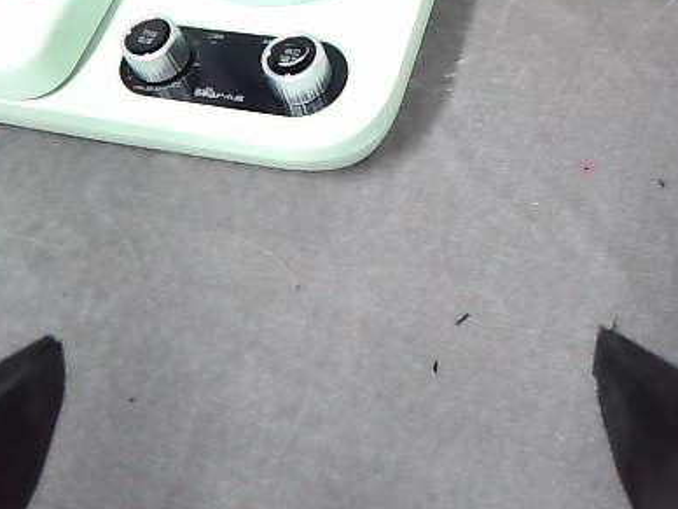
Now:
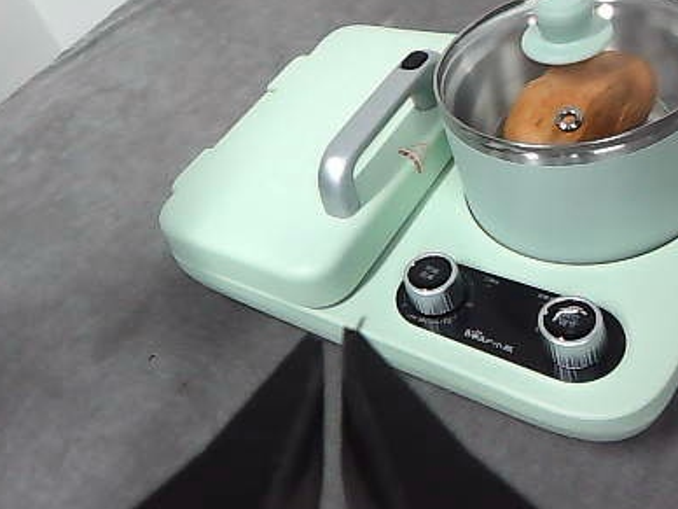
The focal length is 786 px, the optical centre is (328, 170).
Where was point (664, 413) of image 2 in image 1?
[392, 130]
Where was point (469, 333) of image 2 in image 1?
[199, 91]
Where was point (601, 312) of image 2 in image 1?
[322, 44]
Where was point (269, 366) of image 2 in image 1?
[2, 175]
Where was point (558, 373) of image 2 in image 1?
[289, 111]
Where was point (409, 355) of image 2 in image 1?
[143, 128]
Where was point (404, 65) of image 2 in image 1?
out of view
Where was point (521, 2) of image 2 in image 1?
out of view
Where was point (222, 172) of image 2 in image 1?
out of view
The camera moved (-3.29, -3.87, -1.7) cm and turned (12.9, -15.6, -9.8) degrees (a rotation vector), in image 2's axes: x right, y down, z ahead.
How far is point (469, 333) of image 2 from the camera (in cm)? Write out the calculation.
In image 1: (199, 91)
Lens distortion: small
With the camera's turn undone = (199, 91) rotated by (-12.9, 15.6, 9.8) degrees = (414, 267)
Disparity in y = 267 - 333 = -66 px
Pixels from centre = 267 - 170 = 97 px
Depth = (focal length * move down - pixels from centre * move ahead) / disparity = (786 * (-3.87) - 97 * (-1.7)) / (-66) = (-3041.82 - (-164.9)) / (-66) = -2876.92 / (-66) = 43.6 cm
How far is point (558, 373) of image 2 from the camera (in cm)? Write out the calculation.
In image 1: (289, 111)
Lens distortion: small
With the camera's turn undone = (289, 111) rotated by (-12.9, 15.6, 9.8) degrees = (502, 303)
Disparity in y = 303 - 373 = -70 px
Pixels from centre = 303 - 170 = 133 px
Depth = (focal length * move down - pixels from centre * move ahead) / disparity = (786 * (-3.87) - 133 * (-1.7)) / (-70) = (-3041.82 - (-226.1)) / (-70) = -2815.72 / (-70) = 40.2 cm
